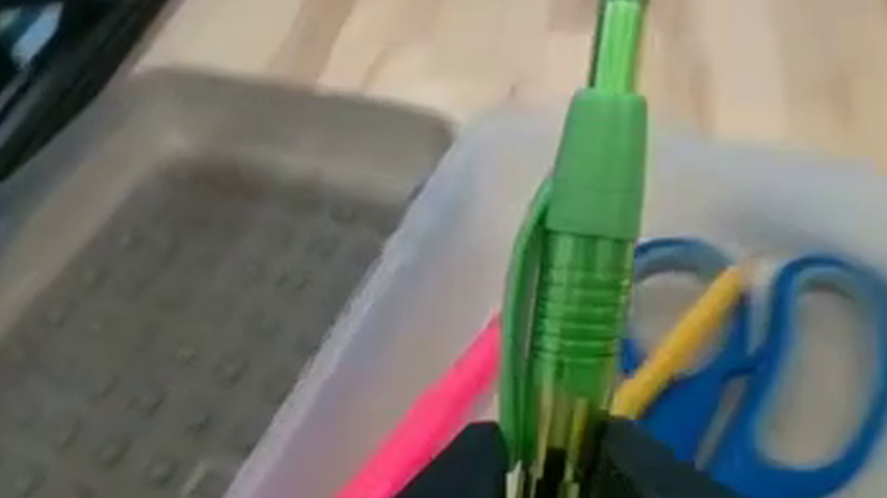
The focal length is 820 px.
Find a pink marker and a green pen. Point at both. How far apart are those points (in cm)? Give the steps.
Pink marker: pixel (435, 418), depth: about 20.0 cm
Green pen: pixel (582, 228), depth: about 9.2 cm
Offset in the image plane: about 4.1 cm
Depth offset = 20.0 - 9.2 = 10.8 cm
Distance = sqrt(offset in the image plane^2 + depth offset^2) = sqrt(4.1^2 + 10.8^2) = 11.6 cm
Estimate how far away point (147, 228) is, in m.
0.273
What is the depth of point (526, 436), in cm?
9.7
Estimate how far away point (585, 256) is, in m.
0.092
